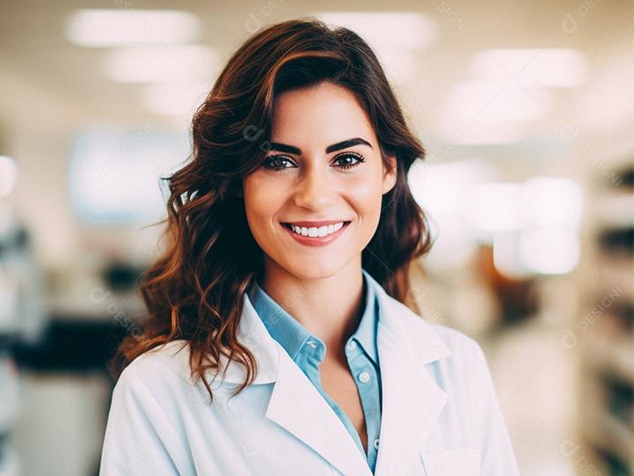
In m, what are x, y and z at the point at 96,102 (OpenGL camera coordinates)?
(-2.58, 1.59, -7.51)

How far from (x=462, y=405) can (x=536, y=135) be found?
9.27 meters

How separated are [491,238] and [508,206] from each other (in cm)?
68

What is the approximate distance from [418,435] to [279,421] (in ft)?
0.91

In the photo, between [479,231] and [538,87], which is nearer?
[538,87]

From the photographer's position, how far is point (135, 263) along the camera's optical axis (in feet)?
24.5

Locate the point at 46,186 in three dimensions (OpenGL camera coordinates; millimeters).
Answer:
(-3313, 626, -7884)

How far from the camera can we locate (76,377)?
4.30 meters

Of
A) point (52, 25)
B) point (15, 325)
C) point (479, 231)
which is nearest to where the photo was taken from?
point (15, 325)

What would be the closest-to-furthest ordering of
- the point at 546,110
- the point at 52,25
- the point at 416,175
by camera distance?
1. the point at 416,175
2. the point at 52,25
3. the point at 546,110

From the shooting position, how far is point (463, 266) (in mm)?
11044

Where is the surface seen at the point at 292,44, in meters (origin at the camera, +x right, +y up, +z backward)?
(-0.05, 0.37, -1.21)

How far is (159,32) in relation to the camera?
4.97 m

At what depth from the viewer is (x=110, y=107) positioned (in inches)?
305

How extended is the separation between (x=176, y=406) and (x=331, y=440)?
1.00 ft

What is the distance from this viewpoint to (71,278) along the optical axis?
6.74 metres

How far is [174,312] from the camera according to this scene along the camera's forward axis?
132 centimetres

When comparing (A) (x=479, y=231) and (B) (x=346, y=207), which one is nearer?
(B) (x=346, y=207)

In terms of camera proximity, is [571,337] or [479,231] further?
[479,231]

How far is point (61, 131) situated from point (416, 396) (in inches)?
306

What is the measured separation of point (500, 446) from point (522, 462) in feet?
12.4

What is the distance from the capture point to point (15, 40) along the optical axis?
5291 mm

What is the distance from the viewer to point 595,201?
4674 mm
